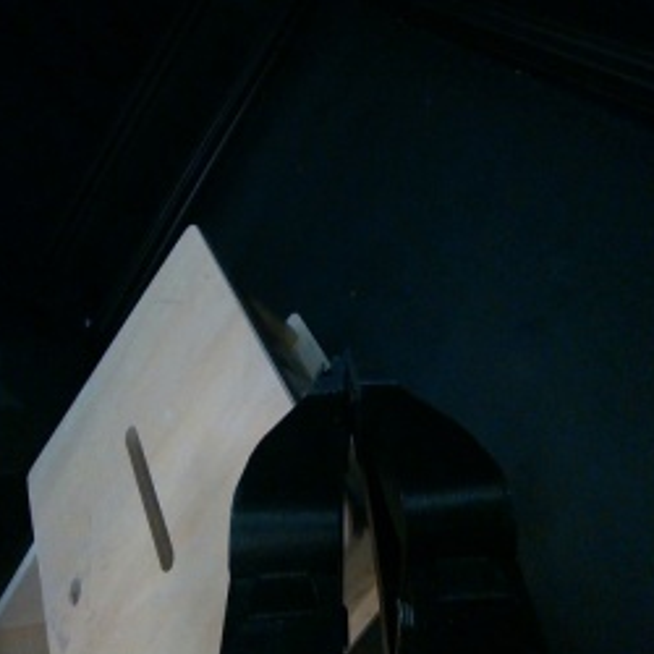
Which sits closer to the camera, the surface at (430, 320) or the surface at (228, 210), in this frame?
The surface at (430, 320) is closer.
The surface at (268, 160) nearer to the lens than the surface at (158, 563)?
No
how far apart the surface at (268, 160) and the surface at (430, 320)
Best guess: 17.4 centimeters.
Give the depth of the surface at (639, 430) relative to the camera.
The depth is 16.7 centimeters.
Tell me if the surface at (600, 527) is nearer to the camera than 7 centimeters.
No
How far from the camera would you say the surface at (142, 584) is?
Around 15.5 centimeters.
Not the pixel distance, the real one: how far is the surface at (600, 527) from the surface at (142, 584)?
18.3 centimeters
